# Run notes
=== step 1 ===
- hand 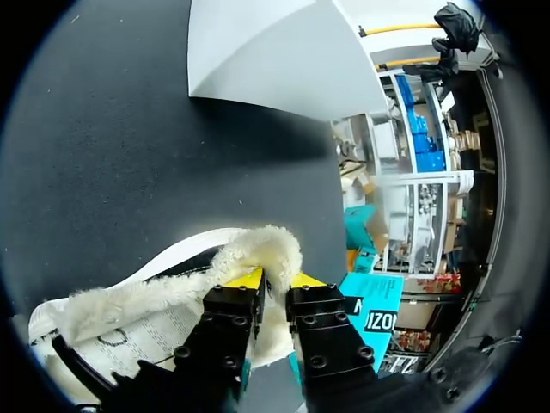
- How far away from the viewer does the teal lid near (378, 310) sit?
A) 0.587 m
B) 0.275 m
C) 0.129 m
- B
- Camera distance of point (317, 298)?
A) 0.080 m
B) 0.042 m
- A
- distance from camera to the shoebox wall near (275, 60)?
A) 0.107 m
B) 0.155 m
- A
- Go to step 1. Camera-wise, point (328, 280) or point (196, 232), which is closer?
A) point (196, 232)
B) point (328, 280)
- A
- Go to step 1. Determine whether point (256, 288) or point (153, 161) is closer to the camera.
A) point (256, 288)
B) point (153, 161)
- A
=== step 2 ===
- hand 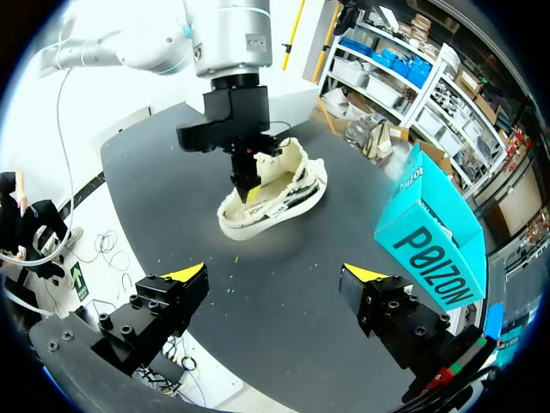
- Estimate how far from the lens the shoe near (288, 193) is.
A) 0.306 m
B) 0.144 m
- A
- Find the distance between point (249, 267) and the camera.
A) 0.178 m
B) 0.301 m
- B
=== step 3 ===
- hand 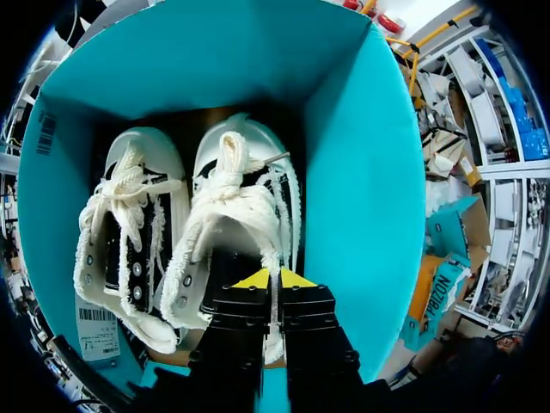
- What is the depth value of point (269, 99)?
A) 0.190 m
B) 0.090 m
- A
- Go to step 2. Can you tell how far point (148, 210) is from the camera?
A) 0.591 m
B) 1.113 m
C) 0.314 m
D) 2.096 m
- C
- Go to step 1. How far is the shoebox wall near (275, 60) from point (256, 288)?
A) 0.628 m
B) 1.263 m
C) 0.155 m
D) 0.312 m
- C
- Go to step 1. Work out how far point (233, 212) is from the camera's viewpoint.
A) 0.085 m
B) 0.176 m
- B
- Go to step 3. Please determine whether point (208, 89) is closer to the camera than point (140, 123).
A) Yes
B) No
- A
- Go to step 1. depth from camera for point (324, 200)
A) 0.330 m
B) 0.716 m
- A
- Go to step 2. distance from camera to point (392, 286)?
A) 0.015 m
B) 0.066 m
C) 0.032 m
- B
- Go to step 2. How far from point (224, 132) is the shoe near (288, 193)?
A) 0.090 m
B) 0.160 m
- B
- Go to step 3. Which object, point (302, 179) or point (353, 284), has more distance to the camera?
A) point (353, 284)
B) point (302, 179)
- B
